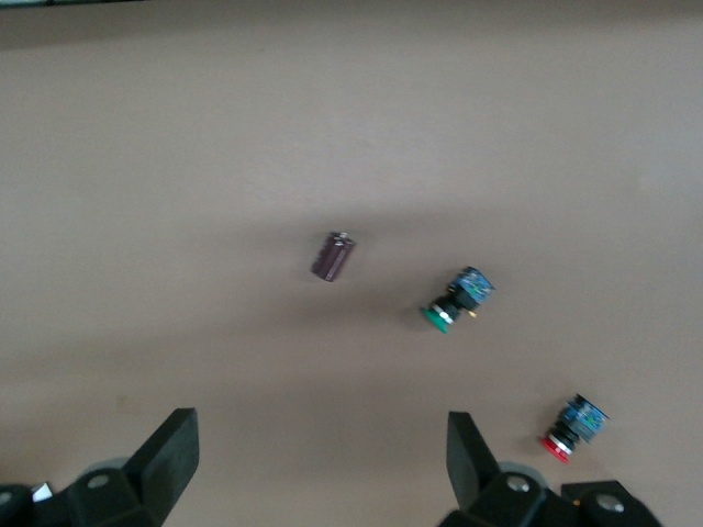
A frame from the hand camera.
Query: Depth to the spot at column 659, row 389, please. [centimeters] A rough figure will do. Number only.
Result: 53
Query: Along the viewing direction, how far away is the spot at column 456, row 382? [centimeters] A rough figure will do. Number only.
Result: 52
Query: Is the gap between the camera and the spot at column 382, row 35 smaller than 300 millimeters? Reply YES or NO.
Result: NO
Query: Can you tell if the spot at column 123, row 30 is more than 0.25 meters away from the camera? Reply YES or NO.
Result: YES
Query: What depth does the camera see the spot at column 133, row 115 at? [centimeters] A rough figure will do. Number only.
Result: 47
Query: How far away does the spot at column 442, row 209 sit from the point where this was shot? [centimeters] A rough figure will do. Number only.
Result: 49
